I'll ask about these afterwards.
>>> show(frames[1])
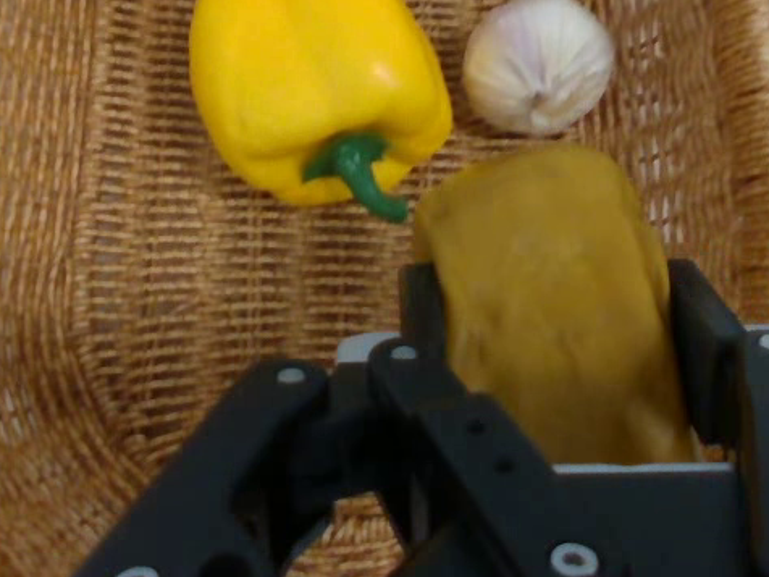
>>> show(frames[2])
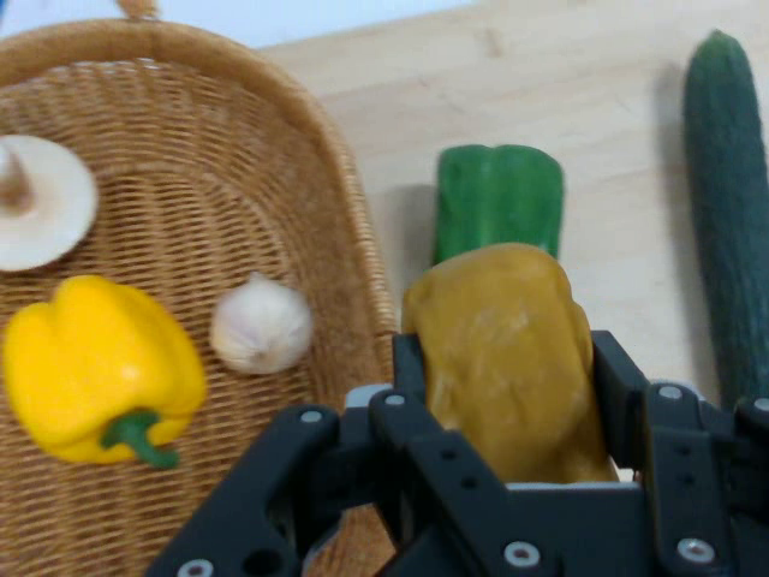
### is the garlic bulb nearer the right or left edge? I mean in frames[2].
left

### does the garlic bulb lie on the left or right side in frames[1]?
right

